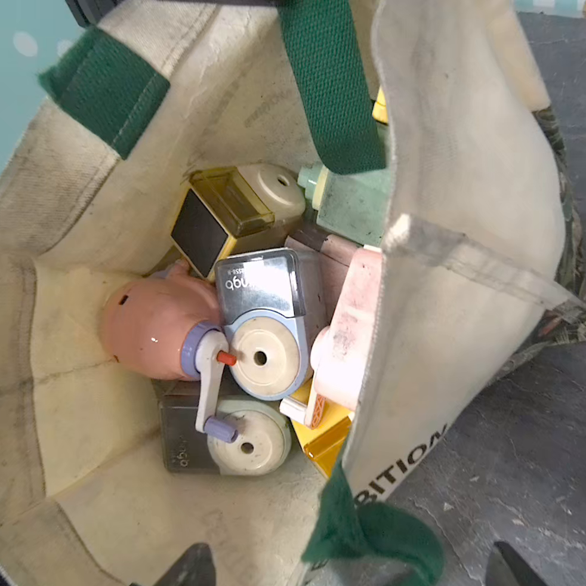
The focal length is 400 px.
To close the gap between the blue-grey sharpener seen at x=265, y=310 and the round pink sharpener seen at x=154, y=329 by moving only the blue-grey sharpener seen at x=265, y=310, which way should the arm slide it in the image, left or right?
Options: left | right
left
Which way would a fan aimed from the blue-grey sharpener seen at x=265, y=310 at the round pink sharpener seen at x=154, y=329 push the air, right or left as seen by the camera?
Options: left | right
left
